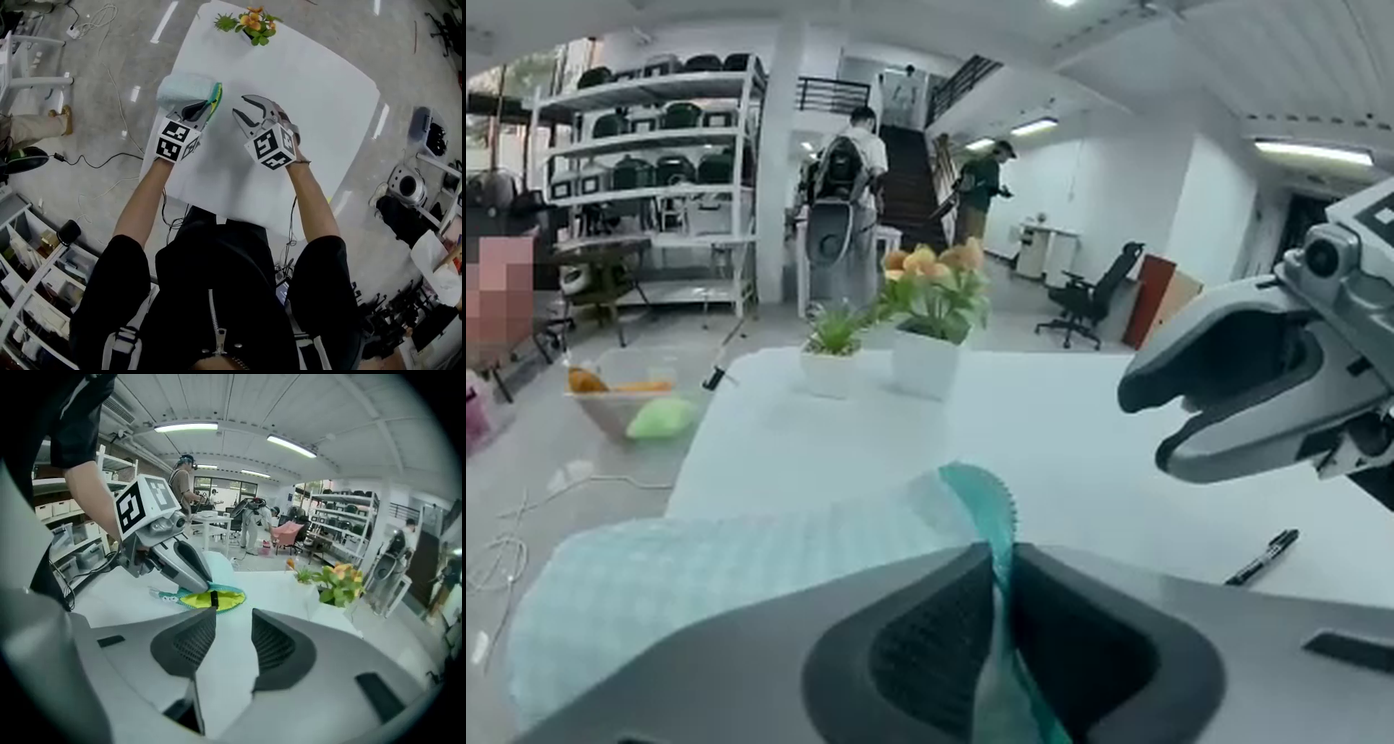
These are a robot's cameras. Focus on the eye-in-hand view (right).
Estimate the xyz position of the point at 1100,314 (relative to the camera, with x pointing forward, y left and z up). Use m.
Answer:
(2.905, -1.597, 0.571)

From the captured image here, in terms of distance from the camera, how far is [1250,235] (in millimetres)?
2977

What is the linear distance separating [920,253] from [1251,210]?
16.535ft

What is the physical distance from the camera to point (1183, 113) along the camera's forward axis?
230.8 cm

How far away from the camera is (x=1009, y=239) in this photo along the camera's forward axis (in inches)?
206.57

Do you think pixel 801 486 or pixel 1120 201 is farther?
pixel 1120 201

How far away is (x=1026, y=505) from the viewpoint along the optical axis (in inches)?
8.61

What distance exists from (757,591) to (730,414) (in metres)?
0.170

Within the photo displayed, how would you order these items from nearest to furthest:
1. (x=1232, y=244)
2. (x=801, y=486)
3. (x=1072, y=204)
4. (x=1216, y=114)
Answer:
(x=801, y=486) < (x=1216, y=114) < (x=1232, y=244) < (x=1072, y=204)

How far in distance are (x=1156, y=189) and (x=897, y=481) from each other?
3.951 meters

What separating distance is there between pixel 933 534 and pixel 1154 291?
358.1 centimetres

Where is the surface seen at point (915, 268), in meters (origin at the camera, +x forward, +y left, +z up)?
(0.310, 0.015, 0.095)

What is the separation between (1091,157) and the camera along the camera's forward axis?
3.525m

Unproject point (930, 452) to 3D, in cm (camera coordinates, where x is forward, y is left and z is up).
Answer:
(26.5, 0.0, -6.4)

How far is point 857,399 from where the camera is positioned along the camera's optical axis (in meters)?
0.325

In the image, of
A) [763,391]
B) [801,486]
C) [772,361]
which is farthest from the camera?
[772,361]

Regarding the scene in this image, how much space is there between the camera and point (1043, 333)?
3.093m

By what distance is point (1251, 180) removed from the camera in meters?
2.562

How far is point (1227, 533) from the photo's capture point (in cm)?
18.6

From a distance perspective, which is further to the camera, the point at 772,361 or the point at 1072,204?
the point at 1072,204

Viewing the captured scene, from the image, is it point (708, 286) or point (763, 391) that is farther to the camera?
point (708, 286)

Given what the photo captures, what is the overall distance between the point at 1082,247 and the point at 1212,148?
1.867 meters

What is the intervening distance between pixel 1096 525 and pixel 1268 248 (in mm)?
5751
